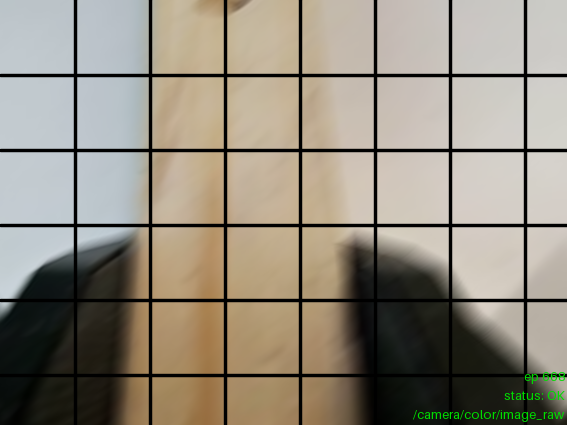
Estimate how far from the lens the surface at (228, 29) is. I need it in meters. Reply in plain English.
The camera is 0.107 m from the surface at (228, 29).
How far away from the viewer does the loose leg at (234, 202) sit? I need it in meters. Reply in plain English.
Somewhere near 0.086 m.
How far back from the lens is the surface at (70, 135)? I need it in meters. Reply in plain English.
Its depth is about 0.115 m.
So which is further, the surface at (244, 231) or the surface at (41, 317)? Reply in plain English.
That's the surface at (244, 231).
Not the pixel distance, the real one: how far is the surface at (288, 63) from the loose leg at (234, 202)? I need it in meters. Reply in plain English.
They're about 0.037 m apart.
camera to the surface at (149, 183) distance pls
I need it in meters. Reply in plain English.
It's about 0.088 m away.
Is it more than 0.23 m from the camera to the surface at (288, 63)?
No
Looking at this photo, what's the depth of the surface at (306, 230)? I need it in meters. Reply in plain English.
About 0.085 m.
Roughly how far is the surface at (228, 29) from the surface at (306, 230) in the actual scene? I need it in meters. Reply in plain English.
It's about 0.055 m.
